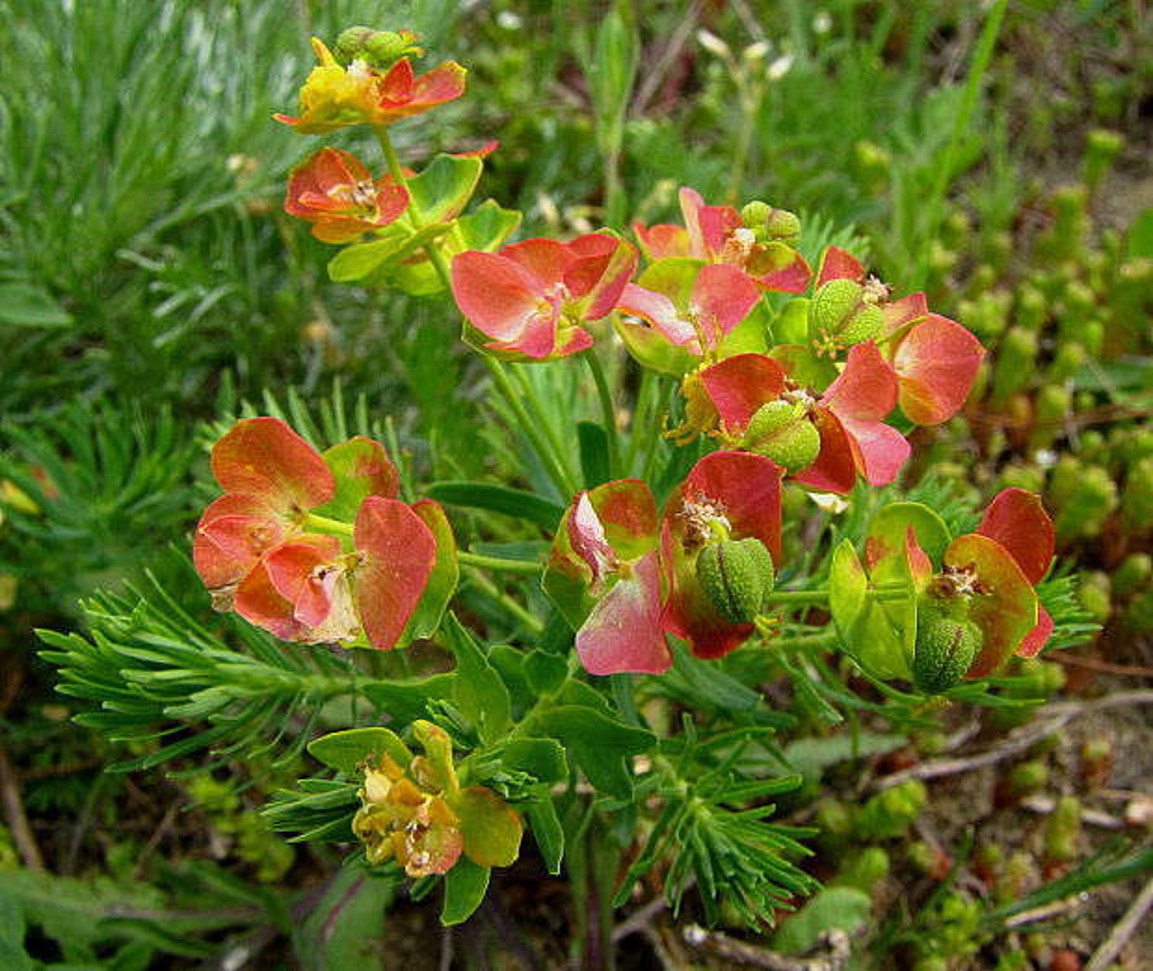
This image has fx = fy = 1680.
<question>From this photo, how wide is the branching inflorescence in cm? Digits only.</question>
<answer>3.7</answer>
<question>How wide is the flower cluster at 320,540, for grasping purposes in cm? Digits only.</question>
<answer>1.2</answer>
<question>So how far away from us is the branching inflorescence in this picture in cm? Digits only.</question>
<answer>7.8</answer>
